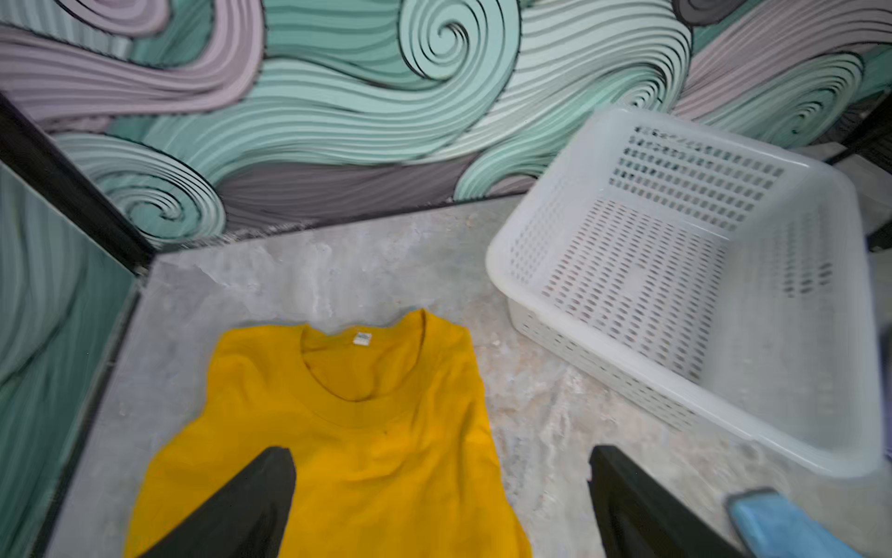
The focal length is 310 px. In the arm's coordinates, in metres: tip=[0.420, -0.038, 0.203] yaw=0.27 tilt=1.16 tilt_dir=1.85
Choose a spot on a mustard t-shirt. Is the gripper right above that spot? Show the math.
Mustard t-shirt: at (376, 411)
Where the gripper would land: (449, 514)
Gap right in the image ≈ -0.062 m
Gap up in the image ≈ 0.069 m
Image right, in the arm's axes = (cos(yaw), sin(yaw)) = (cos(0.27), sin(0.27)) = (0.964, 0.267)
Image up, in the arm's axes = (-sin(yaw), cos(yaw)) = (-0.267, 0.964)
Move = gap right × image right + gap up × image up = -0.062 × (0.964, 0.267) + 0.069 × (-0.267, 0.964) = (-0.078, 0.050) m
Target = tip + move = (0.420, -0.038) + (-0.078, 0.050) = (0.342, 0.012) m
Length of the move = √((-0.078)² + 0.050²) = 0.093 m
Lined up (within 0.02 m)? 0.093 ≥ 0.02, so no
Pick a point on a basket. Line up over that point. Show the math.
Basket: at (676, 258)
Where the gripper would land: (449, 514)
Gap right in the image ≈ 0.288 m
Gap up in the image ≈ 0.245 m
Image right, in the arm's axes = (cos(yaw), sin(yaw)) = (cos(0.27), sin(0.27)) = (0.964, 0.267)
Image up, in the arm's axes = (-sin(yaw), cos(yaw)) = (-0.267, 0.964)
Move = gap right × image right + gap up × image up = 0.288 × (0.964, 0.267) + 0.245 × (-0.267, 0.964) = (0.212, 0.313) m
Target = tip + move = (0.420, -0.038) + (0.212, 0.313) = (0.632, 0.275) m
Length of the move = √(0.212² + 0.313²) = 0.378 m
Already lined up (within 0.02 m)? 0.378 ≥ 0.02, so no
